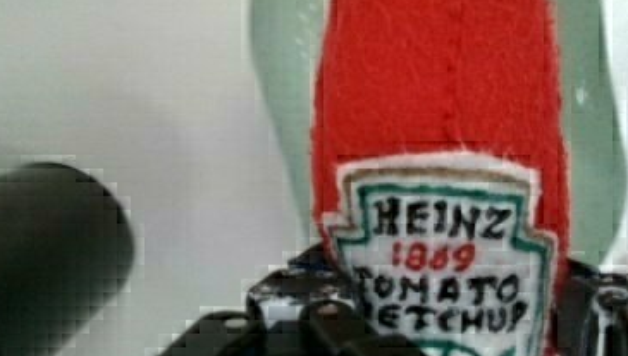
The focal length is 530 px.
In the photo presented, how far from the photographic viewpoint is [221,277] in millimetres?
330

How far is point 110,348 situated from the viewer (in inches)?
12.89

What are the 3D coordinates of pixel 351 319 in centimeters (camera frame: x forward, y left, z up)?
(10.8, -0.8, -2.8)

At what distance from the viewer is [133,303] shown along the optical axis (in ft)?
1.078

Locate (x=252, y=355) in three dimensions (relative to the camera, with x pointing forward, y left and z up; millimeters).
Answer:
(99, 11, -33)

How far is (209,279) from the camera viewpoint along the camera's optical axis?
0.330 m

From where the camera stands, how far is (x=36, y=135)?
327 mm

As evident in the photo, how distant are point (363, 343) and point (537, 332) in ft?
0.208

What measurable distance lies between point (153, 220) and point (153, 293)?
44mm

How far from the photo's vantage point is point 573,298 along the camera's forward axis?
12.9 centimetres

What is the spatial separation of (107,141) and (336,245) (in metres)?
0.237

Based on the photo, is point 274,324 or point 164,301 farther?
point 164,301

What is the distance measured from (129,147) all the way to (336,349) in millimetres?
268

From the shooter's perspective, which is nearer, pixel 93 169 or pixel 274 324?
pixel 274 324

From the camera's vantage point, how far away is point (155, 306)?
1.079 feet

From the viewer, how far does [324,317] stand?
108 millimetres
